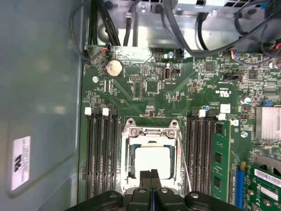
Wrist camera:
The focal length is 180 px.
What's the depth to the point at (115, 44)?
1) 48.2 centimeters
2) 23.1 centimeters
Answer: 2
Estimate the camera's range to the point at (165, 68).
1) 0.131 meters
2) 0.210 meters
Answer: 2
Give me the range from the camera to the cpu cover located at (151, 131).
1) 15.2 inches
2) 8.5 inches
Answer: 2
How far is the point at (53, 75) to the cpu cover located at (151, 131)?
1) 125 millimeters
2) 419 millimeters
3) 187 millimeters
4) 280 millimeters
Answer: 1
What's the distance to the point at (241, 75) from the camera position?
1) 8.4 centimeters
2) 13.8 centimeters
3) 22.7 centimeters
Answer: 3
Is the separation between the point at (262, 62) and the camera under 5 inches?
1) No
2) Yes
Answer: 1
